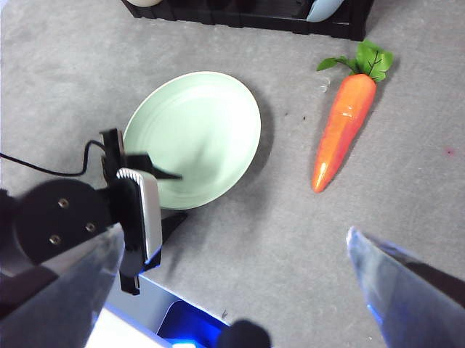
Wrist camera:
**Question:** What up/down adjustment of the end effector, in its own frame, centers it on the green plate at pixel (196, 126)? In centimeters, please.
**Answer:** 3.2cm down

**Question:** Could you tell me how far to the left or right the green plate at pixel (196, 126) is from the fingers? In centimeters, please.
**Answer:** 5.7cm left

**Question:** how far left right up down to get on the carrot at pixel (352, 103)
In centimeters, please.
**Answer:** 12.5cm right / 1.4cm up

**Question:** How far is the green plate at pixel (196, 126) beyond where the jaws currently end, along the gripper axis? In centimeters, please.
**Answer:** 33.4cm

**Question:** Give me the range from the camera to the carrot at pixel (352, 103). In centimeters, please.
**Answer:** 35.7cm

